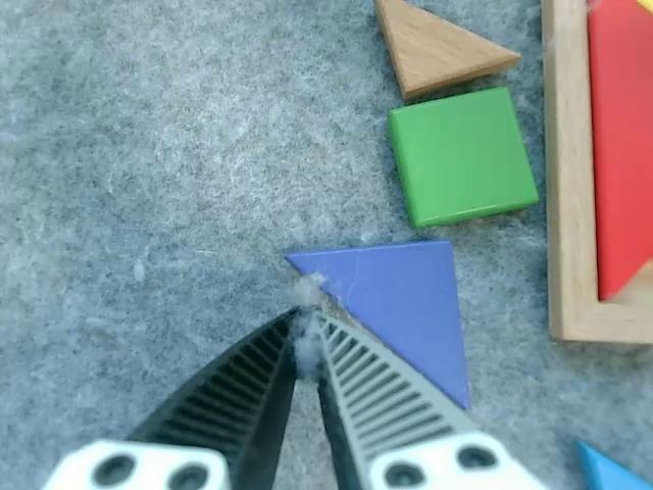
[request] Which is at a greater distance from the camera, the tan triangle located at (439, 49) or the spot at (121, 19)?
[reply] That would be the spot at (121, 19).
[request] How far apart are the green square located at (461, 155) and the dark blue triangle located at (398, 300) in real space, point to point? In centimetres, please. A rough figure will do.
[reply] It comes to 4 cm.
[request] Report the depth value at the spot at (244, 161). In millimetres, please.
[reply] 145 mm, roughly.
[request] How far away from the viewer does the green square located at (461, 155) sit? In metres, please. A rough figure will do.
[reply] Roughly 0.13 m from the viewpoint.
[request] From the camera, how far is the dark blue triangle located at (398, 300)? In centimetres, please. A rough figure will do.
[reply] 13 cm.
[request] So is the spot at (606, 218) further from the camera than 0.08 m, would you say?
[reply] yep
